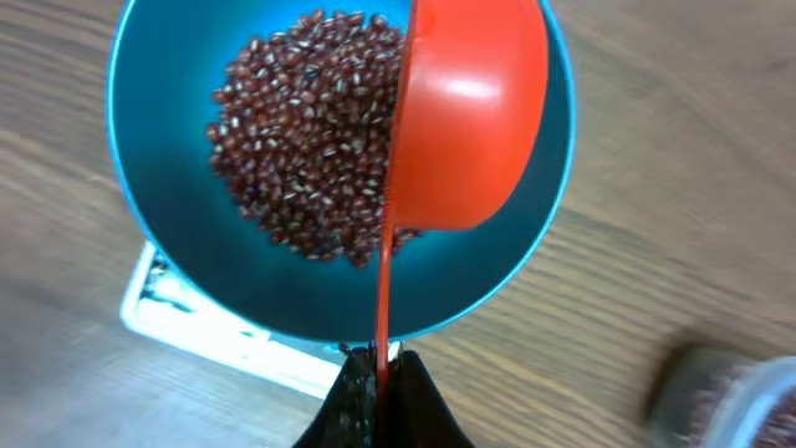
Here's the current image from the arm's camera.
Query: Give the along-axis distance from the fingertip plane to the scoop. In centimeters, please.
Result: 2.4 cm
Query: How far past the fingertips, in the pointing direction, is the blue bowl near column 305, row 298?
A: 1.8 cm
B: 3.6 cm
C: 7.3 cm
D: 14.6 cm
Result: C
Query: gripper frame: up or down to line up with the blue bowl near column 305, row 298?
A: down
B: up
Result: A
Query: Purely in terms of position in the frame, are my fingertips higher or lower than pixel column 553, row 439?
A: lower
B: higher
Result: B
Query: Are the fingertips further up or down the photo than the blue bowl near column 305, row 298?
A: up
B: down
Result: B
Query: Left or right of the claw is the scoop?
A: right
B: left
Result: A
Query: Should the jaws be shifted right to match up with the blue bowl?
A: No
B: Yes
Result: A
